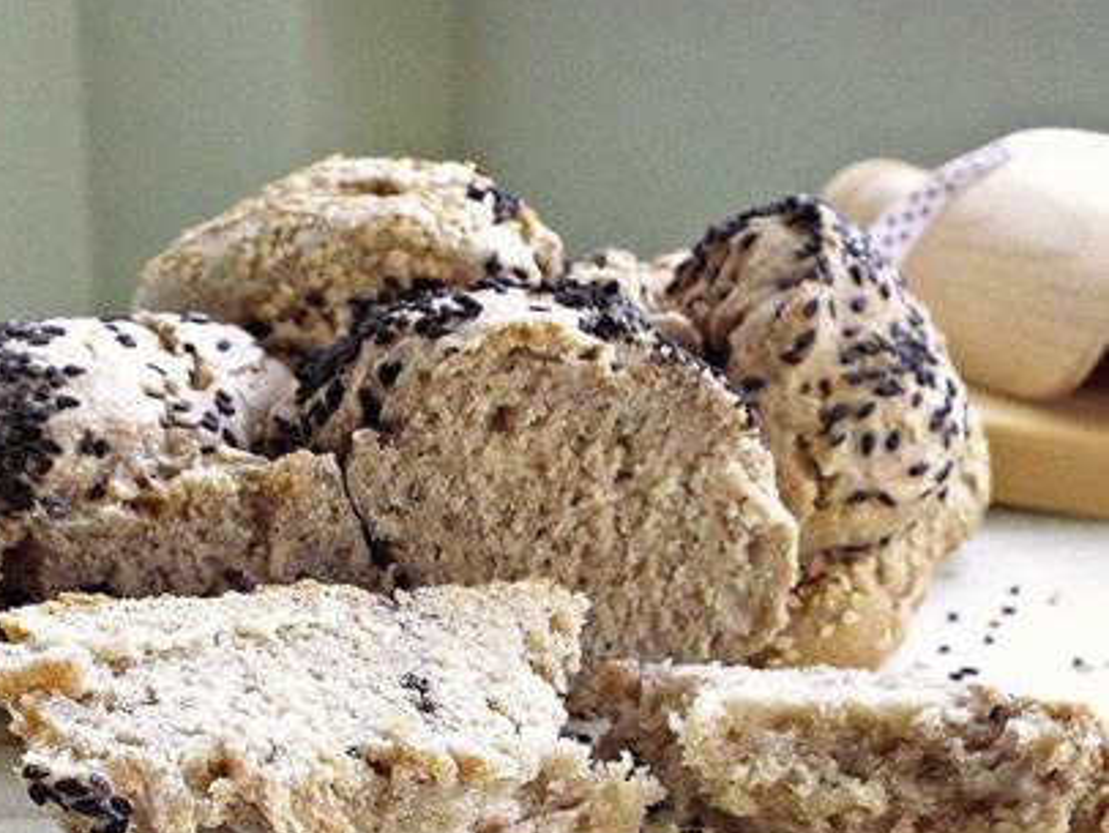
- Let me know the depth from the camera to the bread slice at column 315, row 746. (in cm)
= 33
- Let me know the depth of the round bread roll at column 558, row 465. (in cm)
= 39
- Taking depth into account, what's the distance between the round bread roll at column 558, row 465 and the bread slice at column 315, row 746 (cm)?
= 7
